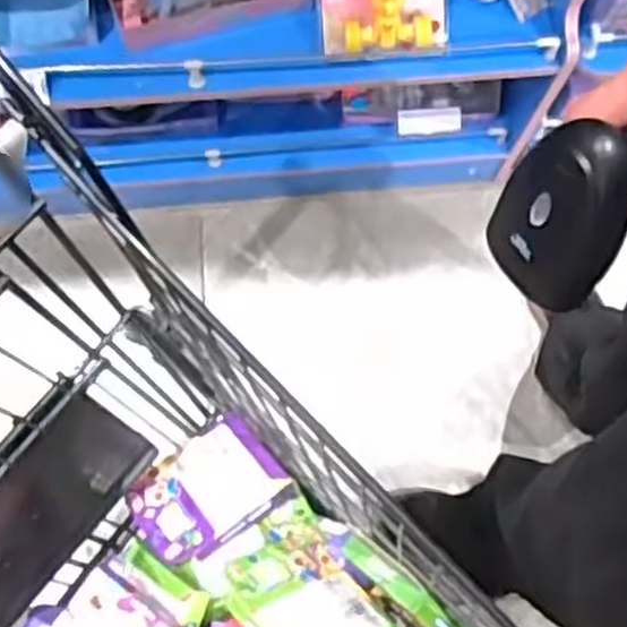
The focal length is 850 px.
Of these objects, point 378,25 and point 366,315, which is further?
point 366,315

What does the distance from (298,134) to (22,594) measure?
72.2cm

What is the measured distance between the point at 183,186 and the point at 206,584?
65.7 cm

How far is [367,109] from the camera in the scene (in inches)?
47.83

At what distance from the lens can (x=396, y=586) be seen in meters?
0.648

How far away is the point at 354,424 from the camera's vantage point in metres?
1.239

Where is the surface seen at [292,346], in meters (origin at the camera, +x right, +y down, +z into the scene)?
(-0.030, 0.046, 1.267)

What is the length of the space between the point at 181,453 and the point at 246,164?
1.766 feet

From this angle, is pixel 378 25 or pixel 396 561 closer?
pixel 396 561

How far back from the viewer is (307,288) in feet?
4.197

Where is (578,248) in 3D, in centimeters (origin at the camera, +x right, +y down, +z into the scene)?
(12.3, -3.1, 39.0)

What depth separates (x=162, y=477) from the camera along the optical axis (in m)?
0.765

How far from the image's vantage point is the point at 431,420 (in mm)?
1248

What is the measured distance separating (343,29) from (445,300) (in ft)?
1.601

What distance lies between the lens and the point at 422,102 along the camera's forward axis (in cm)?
122.0

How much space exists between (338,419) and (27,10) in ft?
2.221

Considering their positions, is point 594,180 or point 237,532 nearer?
point 594,180

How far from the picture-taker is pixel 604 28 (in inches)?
38.59

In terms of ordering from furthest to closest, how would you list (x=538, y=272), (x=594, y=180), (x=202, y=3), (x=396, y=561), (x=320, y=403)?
1. (x=320, y=403)
2. (x=202, y=3)
3. (x=396, y=561)
4. (x=538, y=272)
5. (x=594, y=180)

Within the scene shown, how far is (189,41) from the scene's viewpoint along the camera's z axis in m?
0.947

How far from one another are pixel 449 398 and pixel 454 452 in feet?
0.251

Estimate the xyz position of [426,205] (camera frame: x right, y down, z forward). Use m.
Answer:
(0.177, -0.171, 1.317)

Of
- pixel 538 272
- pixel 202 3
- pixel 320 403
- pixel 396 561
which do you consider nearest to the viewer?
pixel 538 272
